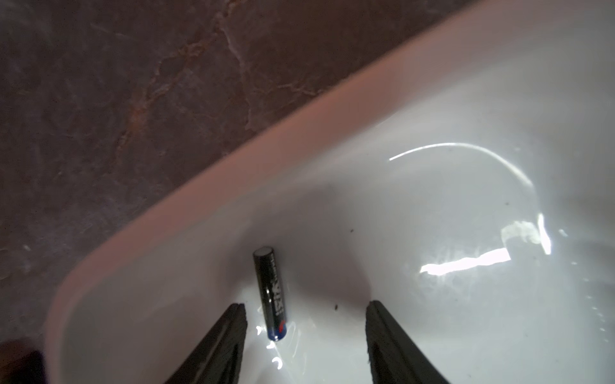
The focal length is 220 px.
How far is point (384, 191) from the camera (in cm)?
8.7
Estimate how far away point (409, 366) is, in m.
0.061
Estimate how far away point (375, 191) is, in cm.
8.7
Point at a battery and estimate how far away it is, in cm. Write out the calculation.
Location: (272, 298)
Edges: (262, 247), (279, 339)
Apparent span = sqrt((279 - 262)^2 + (339 - 247)^2) = 94 px
True span: about 4.4 cm
Depth = focal length * true span / apparent span = 220 * 4.4 / 94 = 10.3 cm
